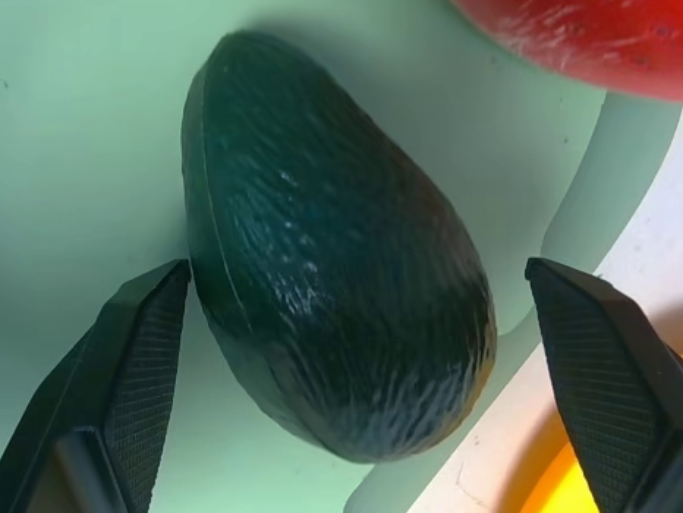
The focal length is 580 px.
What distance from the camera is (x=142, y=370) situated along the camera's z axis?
10.0 centimetres

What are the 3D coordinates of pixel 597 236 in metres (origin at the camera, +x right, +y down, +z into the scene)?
(0.082, -0.006, 0.188)

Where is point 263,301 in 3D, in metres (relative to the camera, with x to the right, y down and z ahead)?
(-0.016, 0.009, 0.116)

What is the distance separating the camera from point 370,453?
0.132 meters

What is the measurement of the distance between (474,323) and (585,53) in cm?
8.6

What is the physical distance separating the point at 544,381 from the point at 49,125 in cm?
16.2

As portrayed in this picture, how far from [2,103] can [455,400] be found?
4.67 inches

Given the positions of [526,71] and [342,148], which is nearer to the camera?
[342,148]

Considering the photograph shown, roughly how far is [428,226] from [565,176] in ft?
0.275

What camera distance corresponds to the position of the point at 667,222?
7.76 inches

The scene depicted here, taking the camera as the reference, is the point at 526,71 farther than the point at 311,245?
Yes

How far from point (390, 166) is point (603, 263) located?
0.346 feet

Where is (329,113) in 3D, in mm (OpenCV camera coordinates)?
(-3, -30, 119)

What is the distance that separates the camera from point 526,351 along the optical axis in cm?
18.6

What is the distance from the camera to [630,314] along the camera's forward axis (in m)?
0.099

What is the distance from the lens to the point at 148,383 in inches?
4.06

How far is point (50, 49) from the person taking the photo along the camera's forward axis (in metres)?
0.122

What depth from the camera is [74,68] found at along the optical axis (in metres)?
0.124

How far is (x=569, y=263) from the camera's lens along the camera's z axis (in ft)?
0.610

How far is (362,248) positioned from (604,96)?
11.2 cm
